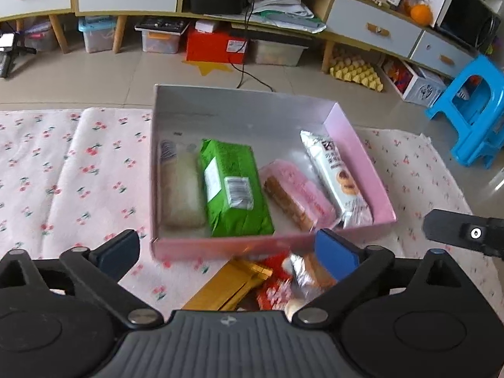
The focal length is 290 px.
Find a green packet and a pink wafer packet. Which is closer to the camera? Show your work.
Green packet: pixel (234, 188), depth: about 24.7 cm
Pink wafer packet: pixel (297, 194), depth: about 28.3 cm
Compare the depths: 24.7 < 28.3
Closer: green packet
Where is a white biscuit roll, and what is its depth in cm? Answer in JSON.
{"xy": [336, 171], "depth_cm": 31.7}
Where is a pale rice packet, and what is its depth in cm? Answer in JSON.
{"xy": [179, 188], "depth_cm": 27.0}
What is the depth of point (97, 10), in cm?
84.6
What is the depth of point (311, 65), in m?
1.20
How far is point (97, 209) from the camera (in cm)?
26.1
